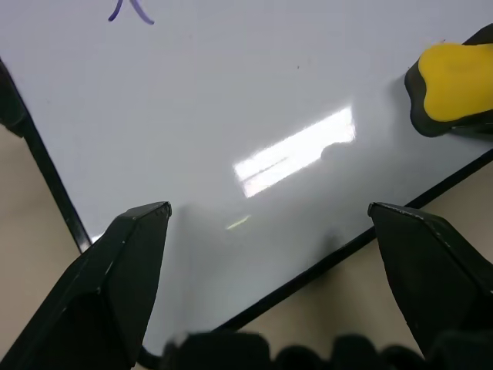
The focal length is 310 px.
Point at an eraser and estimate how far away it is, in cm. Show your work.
Location: (455, 80)
Opposite edges: (448, 43), (448, 132)
Span in the image = 132 - 43 = 89 px
Real span ~ 3.5 cm
Depth = focal length * real span / span in the image = 310 * 3.5 / 89 = 12.2 cm
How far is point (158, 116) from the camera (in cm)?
12.9
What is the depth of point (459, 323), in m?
0.065
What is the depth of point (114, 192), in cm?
12.0
